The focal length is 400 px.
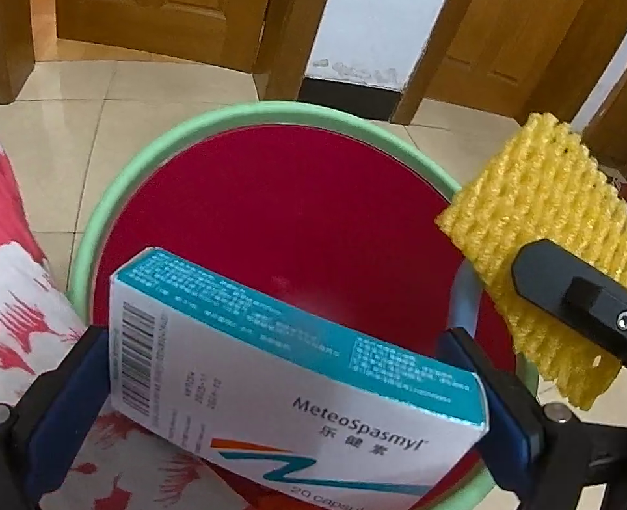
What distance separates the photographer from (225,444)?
91 mm

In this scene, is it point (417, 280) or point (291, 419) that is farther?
point (417, 280)

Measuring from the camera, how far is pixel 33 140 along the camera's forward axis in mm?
833

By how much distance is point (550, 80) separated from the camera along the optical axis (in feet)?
4.911

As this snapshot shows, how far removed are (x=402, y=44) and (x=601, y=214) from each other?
3.831 feet

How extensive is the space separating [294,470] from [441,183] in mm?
207

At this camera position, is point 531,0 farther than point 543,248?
Yes

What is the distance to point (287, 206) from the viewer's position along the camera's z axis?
0.293 m

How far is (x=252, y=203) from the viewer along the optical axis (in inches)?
11.07

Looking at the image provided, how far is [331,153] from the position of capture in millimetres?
261

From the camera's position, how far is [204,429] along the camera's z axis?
0.298ft

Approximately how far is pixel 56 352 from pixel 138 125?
40.25 inches

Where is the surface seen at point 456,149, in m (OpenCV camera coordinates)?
(0.526, -0.372, 1.351)

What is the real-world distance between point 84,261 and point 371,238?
20.5 centimetres

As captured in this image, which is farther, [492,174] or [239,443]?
[492,174]

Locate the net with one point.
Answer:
[559,236]

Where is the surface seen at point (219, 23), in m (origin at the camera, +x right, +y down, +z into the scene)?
(-0.295, -0.744, 1.110)

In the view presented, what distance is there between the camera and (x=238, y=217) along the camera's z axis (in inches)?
11.21
